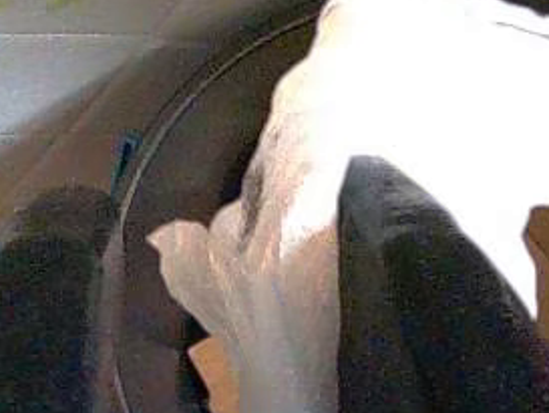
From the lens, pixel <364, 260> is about 7.9 cm away.
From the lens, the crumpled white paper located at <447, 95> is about 12.8 cm away.
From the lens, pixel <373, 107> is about 12.4 cm away.
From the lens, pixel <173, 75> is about 40.1 cm away.
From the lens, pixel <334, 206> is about 10.0 cm away.
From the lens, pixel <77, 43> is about 33.5 cm away.
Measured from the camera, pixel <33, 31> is 31.1 cm away.
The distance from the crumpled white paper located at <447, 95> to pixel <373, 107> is 1.2 cm.
